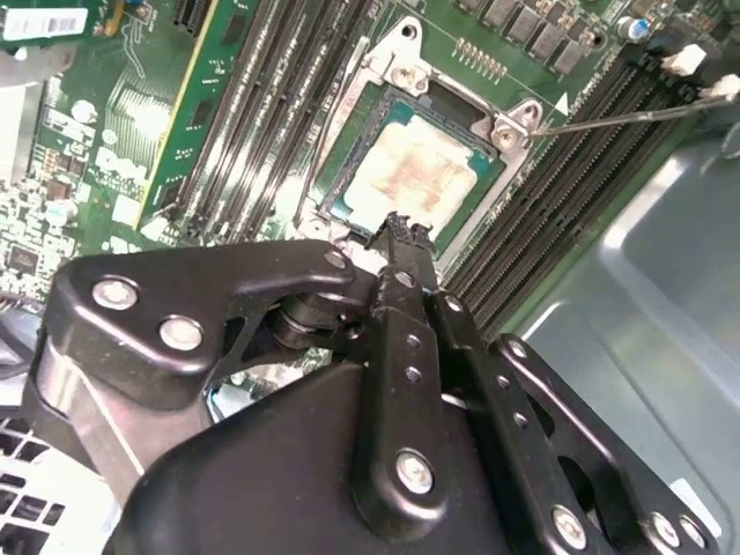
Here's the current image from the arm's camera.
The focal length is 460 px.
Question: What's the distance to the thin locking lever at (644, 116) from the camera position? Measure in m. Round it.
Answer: Close to 0.13 metres.

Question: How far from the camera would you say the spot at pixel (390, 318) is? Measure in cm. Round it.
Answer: Approximately 10 centimetres.

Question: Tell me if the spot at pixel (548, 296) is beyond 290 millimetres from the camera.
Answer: no

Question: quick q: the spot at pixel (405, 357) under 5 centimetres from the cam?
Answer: no

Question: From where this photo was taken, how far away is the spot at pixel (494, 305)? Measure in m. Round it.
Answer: Around 0.22 metres.

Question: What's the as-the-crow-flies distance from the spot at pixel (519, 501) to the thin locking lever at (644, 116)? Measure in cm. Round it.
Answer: Looks like 12 centimetres.

